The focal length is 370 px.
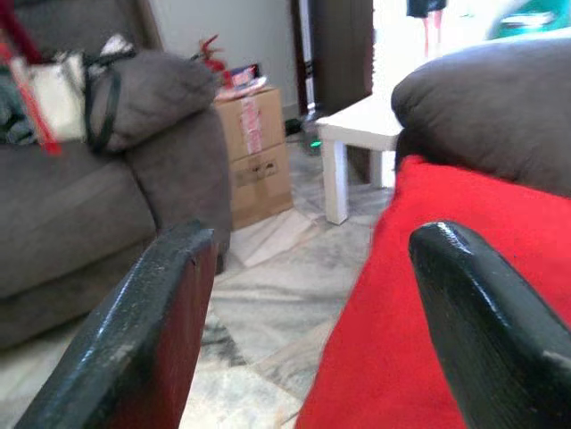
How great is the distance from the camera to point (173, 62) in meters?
0.77

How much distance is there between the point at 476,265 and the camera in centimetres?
7.3

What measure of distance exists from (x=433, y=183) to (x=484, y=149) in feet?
0.23

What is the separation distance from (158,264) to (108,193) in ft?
2.54

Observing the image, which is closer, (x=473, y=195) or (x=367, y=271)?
(x=473, y=195)

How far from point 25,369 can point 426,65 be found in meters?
1.05

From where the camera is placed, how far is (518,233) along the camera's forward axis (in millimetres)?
354

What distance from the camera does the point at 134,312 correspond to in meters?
0.06

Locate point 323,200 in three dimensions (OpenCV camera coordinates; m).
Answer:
(0.128, -0.048, 1.282)

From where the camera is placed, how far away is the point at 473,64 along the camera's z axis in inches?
18.74

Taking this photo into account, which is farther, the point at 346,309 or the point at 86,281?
the point at 86,281

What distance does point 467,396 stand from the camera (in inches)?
2.88

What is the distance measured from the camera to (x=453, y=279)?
0.254 feet

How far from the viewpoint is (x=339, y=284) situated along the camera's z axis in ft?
3.08

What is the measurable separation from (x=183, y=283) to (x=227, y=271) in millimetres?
990

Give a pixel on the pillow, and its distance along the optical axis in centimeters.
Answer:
[500,112], 42.2 centimeters

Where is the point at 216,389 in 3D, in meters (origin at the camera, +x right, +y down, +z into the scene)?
(-0.147, 0.362, 0.745)

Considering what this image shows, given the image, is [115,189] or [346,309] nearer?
[346,309]
